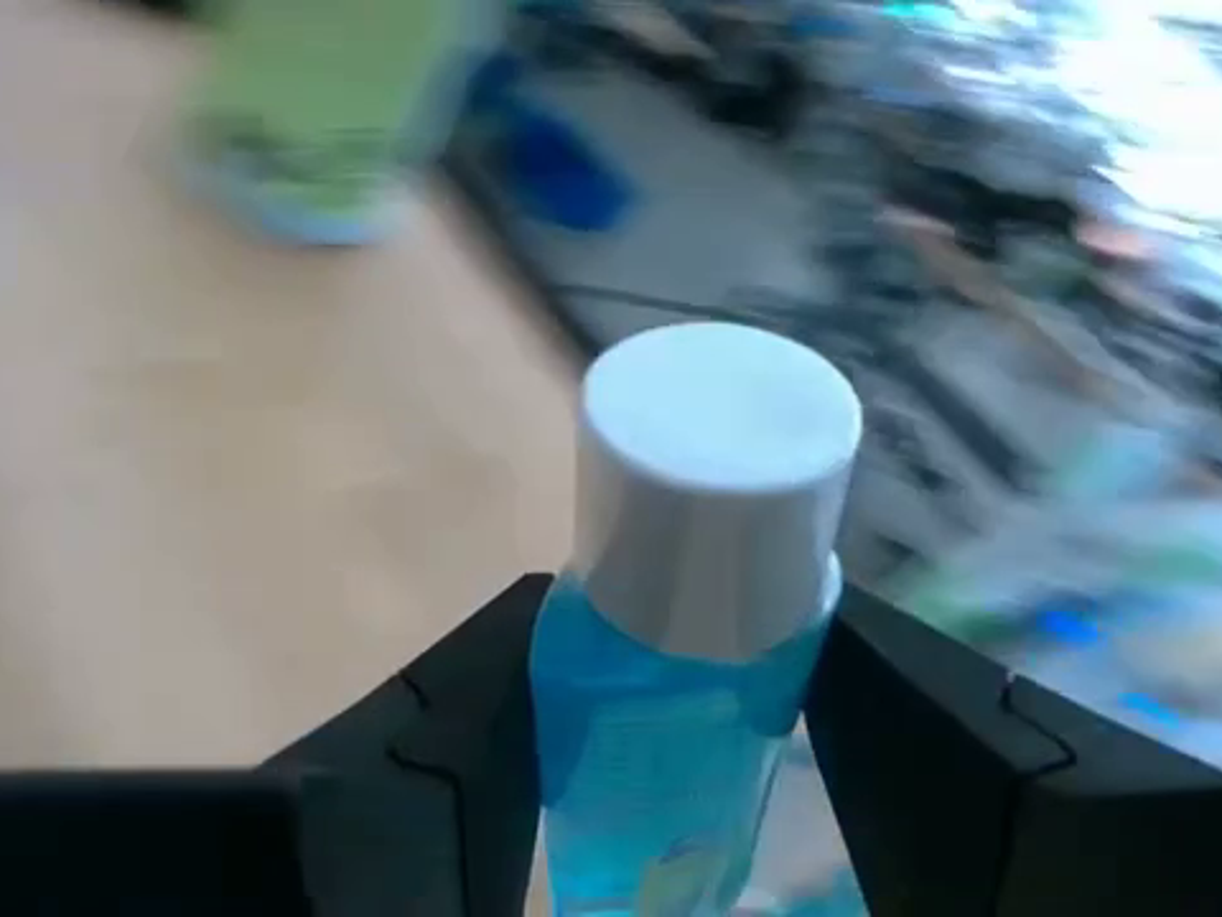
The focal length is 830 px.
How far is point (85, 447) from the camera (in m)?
0.250
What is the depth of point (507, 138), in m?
3.153
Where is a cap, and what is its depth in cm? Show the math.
Position in the image: (721, 408)
Opposite edges: (687, 656), (734, 328)
Span in pixels = sqrt((734 - 687)**2 + (656 - 328)**2) = 331 px
True span ~ 3.0 cm
Depth = focal length * true span / span in pixels = 830 * 3.0 / 331 = 7.5 cm
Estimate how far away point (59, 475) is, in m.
0.238
